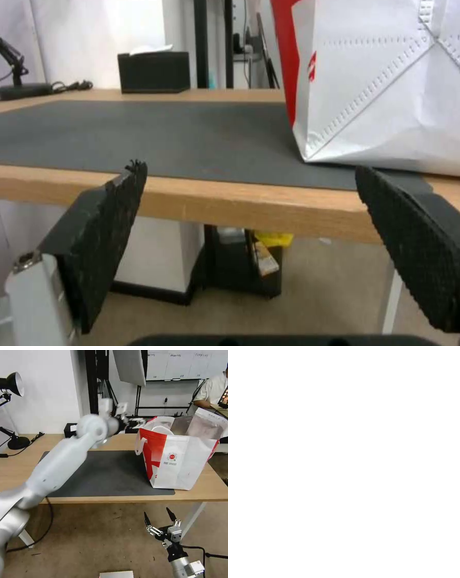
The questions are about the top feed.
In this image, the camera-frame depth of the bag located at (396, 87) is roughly 21.8 cm.
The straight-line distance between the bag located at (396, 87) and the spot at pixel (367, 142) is 4.2 cm.
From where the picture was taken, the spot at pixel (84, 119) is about 49.6 cm away.
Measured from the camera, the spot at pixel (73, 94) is 83.1 cm away.
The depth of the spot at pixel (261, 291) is 117.3 cm.
